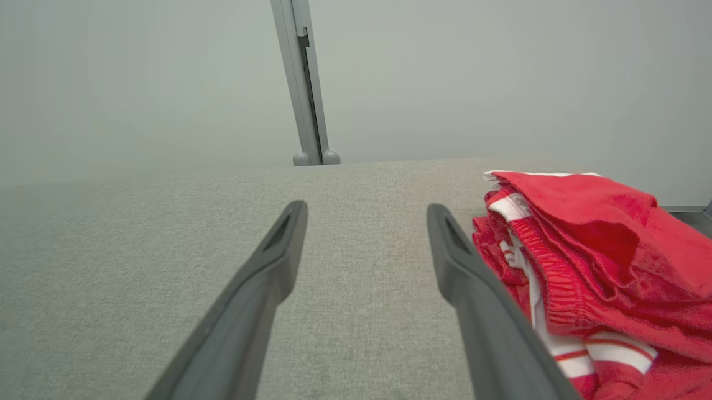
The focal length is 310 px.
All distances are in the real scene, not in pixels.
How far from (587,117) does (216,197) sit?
73.2 cm

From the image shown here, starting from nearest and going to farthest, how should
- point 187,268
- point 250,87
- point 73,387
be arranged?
1. point 73,387
2. point 187,268
3. point 250,87

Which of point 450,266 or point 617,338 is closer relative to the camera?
point 450,266

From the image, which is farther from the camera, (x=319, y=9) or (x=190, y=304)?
(x=319, y=9)

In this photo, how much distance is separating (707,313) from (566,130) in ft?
1.970

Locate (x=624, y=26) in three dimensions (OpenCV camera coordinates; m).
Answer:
(0.500, -0.325, 0.517)

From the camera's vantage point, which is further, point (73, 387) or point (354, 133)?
point (354, 133)

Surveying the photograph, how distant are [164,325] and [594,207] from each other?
31.3 centimetres

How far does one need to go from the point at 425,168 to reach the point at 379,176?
0.064 metres

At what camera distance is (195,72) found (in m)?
0.634

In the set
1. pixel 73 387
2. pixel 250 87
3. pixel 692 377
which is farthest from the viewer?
pixel 250 87

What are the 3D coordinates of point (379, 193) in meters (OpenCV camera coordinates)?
(0.027, -0.008, 0.346)

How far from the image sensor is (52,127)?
73.2 centimetres

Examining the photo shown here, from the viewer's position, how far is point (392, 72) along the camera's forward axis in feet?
1.987

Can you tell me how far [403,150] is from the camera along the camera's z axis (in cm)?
70.1

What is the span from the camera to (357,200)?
33.8 cm

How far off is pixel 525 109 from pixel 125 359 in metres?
0.729

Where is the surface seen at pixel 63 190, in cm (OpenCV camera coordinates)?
(-42.3, -1.4, 44.2)

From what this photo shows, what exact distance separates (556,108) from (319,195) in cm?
56.8

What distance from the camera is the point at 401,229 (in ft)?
0.959

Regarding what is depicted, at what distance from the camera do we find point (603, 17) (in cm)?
51.3

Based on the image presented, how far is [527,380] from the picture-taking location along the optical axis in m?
0.054

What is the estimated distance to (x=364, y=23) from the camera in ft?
1.838
